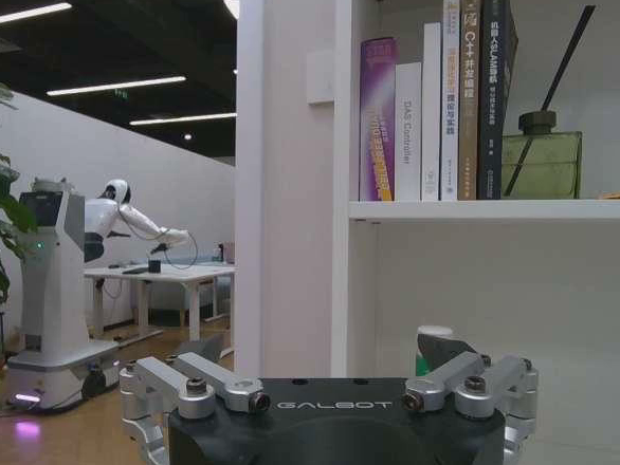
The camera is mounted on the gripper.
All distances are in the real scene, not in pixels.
the spot at (296,209) → the spot at (443,242) length = 25.2 centimetres
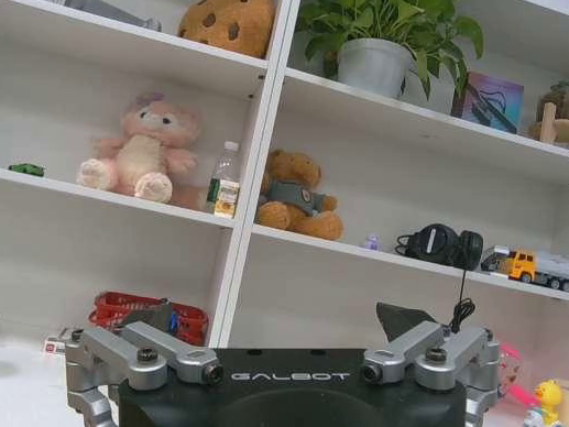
the spot at (440,24) → the spot at (29,329) length = 125.5 centimetres
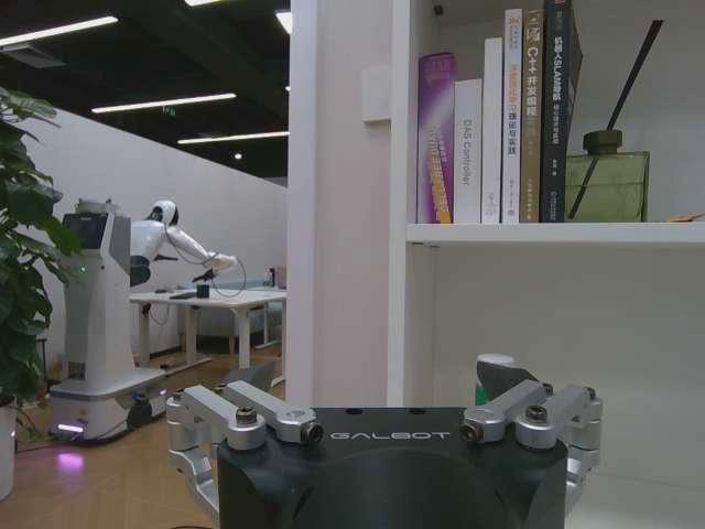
the spot at (397,278) → the spot at (17,359) length = 192.8 centimetres
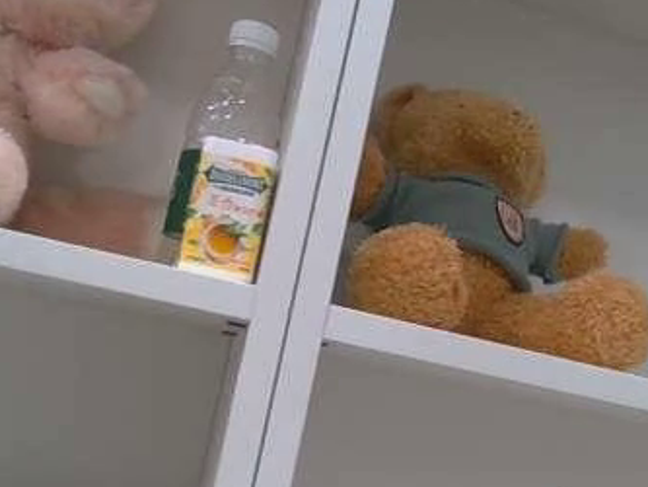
the spot at (374,199) → the spot at (351,353) length = 14.0 centimetres
